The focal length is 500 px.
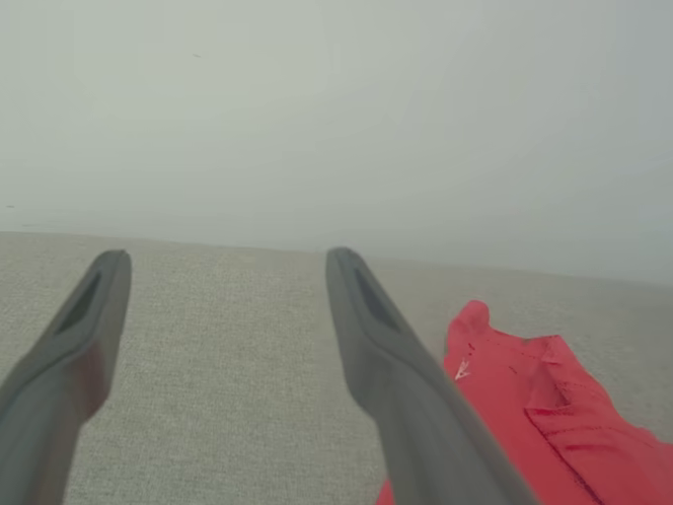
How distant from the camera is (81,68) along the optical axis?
57.5cm

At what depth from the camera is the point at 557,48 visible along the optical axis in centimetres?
63.3

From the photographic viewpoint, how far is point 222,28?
22.60 inches

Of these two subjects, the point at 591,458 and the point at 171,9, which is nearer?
the point at 591,458

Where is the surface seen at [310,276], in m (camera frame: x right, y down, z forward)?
(-0.025, 0.022, 0.465)

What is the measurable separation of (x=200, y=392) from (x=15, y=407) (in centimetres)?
25.9

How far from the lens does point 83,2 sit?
539 millimetres

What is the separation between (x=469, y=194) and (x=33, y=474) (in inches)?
27.58

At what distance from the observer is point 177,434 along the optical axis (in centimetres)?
27.8

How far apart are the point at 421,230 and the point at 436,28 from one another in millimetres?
268

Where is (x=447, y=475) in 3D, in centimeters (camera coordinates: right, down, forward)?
(1.3, 2.7, 6.5)

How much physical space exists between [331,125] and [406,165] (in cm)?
11.7

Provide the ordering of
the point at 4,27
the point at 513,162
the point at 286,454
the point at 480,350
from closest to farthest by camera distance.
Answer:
the point at 286,454
the point at 480,350
the point at 4,27
the point at 513,162

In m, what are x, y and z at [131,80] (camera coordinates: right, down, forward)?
(-0.261, -0.221, 0.590)

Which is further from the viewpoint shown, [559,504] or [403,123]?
[403,123]

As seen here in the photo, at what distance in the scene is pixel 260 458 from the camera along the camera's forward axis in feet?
0.91

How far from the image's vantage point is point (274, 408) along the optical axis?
30.9 cm

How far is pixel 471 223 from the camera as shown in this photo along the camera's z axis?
0.74 m

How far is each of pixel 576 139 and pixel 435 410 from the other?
70.7 cm

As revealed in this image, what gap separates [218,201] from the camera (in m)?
0.68

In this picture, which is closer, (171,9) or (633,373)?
(633,373)

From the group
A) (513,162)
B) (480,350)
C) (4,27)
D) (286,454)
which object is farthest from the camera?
(513,162)

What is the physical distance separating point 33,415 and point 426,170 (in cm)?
66.3
